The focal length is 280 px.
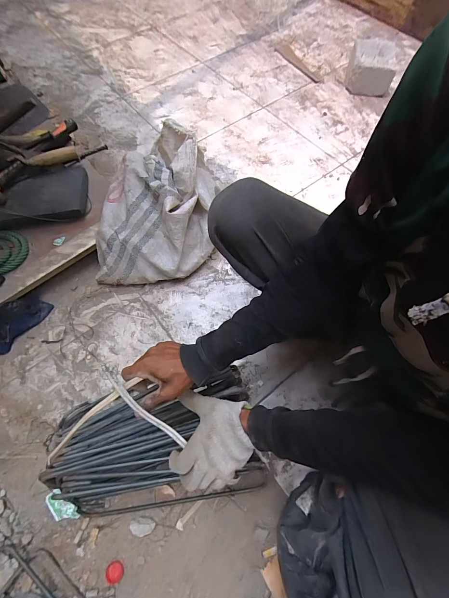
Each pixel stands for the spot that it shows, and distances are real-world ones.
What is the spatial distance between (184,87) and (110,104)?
29.4 centimetres

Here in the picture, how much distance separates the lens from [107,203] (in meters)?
0.71

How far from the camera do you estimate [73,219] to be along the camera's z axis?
0.72 metres

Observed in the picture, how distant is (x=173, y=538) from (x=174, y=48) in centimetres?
170.5

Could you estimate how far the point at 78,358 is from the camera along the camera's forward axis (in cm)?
66.7

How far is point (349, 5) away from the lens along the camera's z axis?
1361 mm

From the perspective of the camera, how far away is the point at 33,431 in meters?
0.60

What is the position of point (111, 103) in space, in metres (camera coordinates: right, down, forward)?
(-0.431, -0.745, 1.053)

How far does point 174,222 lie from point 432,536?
0.63 meters

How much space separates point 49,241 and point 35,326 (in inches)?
8.71

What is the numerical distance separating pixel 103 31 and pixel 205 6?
0.53 metres

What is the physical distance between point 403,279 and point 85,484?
555mm

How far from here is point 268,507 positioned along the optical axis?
55.0cm

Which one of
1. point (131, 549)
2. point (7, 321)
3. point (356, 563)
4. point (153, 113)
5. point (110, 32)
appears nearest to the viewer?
point (356, 563)

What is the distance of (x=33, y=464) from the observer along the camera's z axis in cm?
57.2

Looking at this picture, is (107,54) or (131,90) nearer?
(131,90)

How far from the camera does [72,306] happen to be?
2.362 ft

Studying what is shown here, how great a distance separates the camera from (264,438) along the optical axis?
15.47 inches

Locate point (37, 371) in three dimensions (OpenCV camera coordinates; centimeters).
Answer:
(-44.3, 17.2, 65.5)

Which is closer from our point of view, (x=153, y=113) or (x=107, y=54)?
(x=153, y=113)

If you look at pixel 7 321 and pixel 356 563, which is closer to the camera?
pixel 356 563

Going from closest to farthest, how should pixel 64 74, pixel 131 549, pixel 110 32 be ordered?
pixel 131 549 < pixel 64 74 < pixel 110 32

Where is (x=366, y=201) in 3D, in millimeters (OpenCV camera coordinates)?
(141, -98, 275)
